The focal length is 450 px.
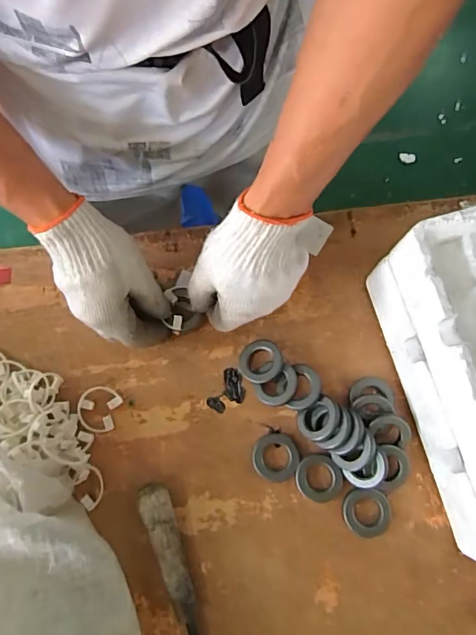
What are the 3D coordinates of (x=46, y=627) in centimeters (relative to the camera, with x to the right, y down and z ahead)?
(-14.7, 23.8, 34.7)

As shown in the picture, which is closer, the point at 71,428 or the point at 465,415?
the point at 465,415

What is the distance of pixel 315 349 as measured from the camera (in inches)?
18.52

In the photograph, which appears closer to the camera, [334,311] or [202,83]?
[202,83]

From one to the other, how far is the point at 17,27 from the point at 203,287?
0.739ft

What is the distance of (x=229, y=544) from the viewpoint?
425 millimetres

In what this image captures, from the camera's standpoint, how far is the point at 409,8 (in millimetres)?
243

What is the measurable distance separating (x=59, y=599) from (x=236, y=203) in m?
0.34

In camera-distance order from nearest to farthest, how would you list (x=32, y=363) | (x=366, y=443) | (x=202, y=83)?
1. (x=202, y=83)
2. (x=366, y=443)
3. (x=32, y=363)

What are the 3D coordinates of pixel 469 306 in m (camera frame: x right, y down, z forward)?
(0.204, -0.009, 0.399)

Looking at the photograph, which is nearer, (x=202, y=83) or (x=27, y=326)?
(x=202, y=83)

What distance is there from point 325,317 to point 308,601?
0.883ft

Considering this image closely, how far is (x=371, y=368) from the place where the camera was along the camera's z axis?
0.46m

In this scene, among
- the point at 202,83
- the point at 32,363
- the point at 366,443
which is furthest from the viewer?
the point at 32,363

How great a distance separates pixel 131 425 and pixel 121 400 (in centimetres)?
2.7

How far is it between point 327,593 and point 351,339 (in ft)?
0.79

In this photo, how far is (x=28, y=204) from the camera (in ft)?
1.12

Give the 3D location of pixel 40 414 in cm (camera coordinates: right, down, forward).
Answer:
(-17.6, 8.6, 40.2)

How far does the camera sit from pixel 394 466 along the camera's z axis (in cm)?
43.4

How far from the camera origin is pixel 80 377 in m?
0.46

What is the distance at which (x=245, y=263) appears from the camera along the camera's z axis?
0.37 metres

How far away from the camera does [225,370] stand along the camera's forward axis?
46.3 centimetres

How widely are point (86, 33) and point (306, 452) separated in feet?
1.25
